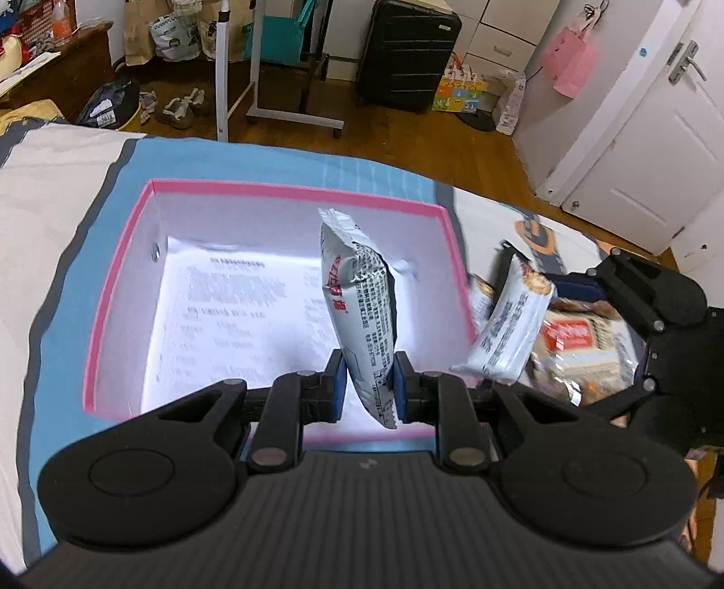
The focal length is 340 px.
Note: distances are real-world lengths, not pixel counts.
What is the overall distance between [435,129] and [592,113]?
2.354 feet

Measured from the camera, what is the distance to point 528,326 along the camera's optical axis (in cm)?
18.0

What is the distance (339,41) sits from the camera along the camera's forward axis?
4.252 feet

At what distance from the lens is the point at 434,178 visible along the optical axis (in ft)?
4.029

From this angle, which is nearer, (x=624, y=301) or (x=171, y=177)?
(x=624, y=301)

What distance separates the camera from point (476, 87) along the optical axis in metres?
1.438

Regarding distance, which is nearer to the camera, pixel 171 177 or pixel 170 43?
pixel 171 177

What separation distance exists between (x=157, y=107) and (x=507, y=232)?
137.2cm

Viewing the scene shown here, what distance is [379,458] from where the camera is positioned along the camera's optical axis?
60mm

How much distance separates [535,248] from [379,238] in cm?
28.5

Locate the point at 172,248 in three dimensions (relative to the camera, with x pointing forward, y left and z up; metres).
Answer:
(0.323, 0.210, 0.031)

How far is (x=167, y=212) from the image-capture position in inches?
11.09

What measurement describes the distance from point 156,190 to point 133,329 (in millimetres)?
126

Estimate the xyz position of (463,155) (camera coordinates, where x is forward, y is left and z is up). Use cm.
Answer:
(136.2, -42.2, 53.1)

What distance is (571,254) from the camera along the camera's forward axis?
0.499 metres

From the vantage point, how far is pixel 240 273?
0.342 meters

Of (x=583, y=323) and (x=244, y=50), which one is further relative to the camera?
(x=244, y=50)

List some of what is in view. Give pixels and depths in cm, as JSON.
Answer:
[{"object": "pink box", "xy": [290, 190], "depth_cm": 28.5}, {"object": "silver snack packet", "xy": [358, 313], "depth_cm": 11.7}]
